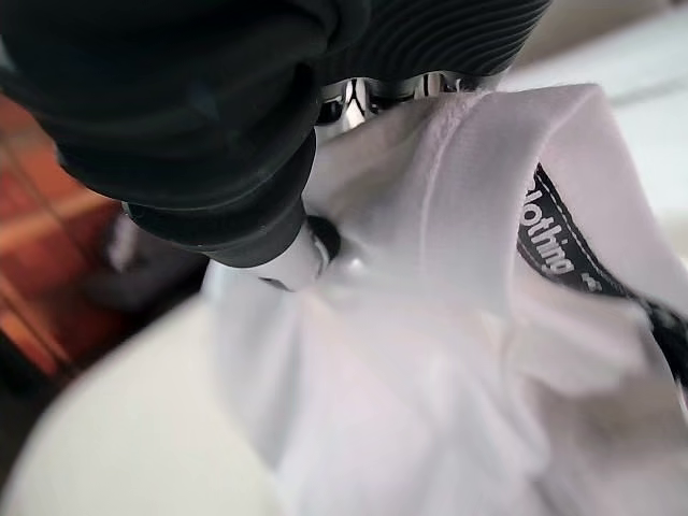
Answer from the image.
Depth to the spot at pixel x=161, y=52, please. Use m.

0.042 m.

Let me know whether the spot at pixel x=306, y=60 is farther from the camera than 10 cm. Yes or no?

No.

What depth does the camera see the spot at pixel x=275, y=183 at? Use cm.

6.9 cm.

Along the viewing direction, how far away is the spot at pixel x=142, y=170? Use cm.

5.6 cm.

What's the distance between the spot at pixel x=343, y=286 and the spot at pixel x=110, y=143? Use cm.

9.3 cm.

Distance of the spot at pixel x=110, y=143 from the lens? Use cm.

5.1 cm.

